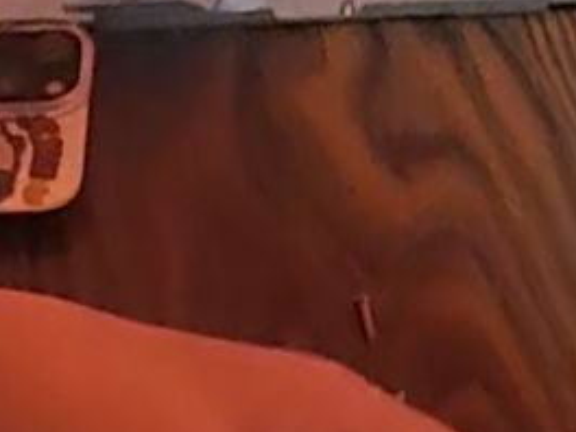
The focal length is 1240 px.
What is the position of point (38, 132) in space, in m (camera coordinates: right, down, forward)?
(-0.066, -0.022, 0.322)

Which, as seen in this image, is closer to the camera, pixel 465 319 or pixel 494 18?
pixel 465 319

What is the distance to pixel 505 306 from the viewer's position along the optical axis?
308 millimetres

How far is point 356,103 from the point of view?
343mm

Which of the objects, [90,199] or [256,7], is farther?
[256,7]

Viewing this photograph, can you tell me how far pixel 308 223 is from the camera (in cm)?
31.6

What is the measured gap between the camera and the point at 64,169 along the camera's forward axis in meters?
0.32

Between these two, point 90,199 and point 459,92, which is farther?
point 459,92

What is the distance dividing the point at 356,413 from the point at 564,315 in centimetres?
10.8

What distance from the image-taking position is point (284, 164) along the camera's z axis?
1.070ft

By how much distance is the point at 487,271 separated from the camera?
31.4 centimetres

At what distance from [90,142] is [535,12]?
13.3 cm

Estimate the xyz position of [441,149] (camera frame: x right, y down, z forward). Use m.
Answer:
(0.040, -0.018, 0.336)

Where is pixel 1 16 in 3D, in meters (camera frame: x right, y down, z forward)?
(-0.083, -0.058, 0.352)

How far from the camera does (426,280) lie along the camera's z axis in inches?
12.19

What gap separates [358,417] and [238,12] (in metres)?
0.17

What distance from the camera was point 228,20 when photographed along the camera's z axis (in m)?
0.35

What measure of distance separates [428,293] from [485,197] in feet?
0.12

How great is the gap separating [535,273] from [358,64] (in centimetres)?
7.9

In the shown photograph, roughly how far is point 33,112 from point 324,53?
0.08m

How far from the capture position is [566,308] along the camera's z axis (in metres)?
0.31
